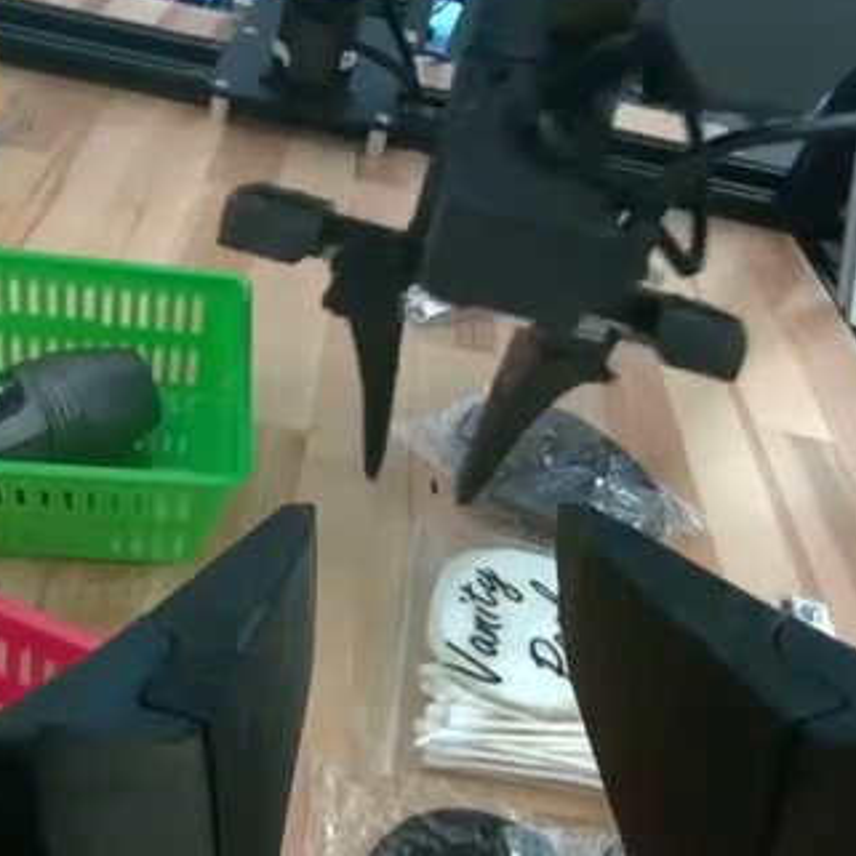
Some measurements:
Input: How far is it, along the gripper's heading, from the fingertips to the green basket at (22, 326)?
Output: 231 mm.
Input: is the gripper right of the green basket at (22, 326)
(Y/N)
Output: Y.
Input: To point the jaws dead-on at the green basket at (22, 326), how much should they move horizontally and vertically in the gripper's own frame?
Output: 149 mm left, 40 mm down.
